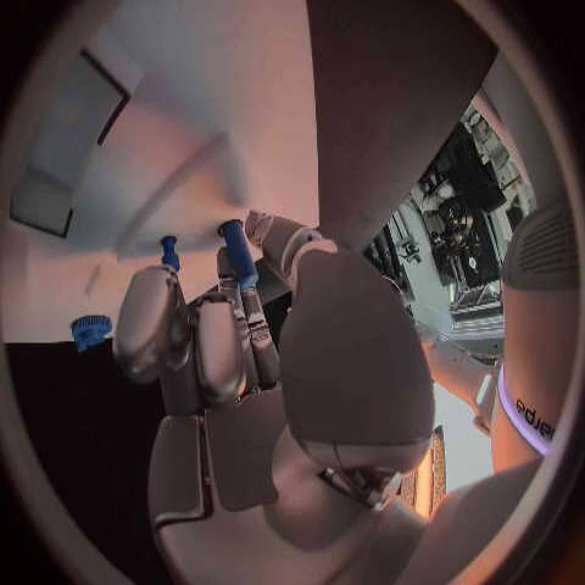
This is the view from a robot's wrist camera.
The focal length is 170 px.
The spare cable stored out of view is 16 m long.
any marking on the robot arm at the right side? Yes, there's dark lettering next to a glowing purple band.
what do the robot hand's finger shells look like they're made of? They look like smooth grey plastic or painted metal.
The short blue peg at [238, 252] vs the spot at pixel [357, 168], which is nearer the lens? the short blue peg at [238, 252]
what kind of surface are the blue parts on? They're on a plain, pale, smooth surface.
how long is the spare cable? The spare cable is 16 m long.
